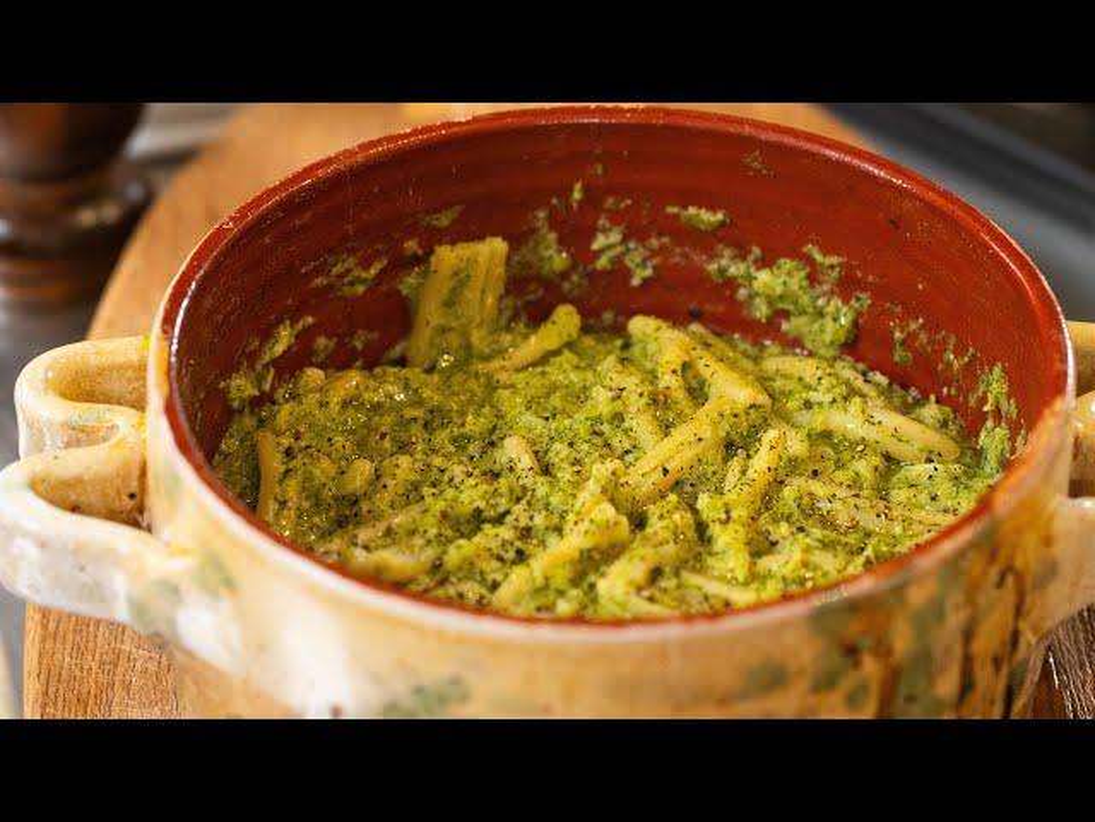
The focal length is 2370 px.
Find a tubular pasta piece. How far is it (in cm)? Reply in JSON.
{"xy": [541, 341], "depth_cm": 63.6}
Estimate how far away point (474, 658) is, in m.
0.478
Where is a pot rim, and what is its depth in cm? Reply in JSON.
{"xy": [580, 627], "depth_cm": 47.2}
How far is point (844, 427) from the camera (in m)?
0.601
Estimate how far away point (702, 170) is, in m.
0.626
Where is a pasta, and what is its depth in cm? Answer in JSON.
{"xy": [599, 458], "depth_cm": 58.7}
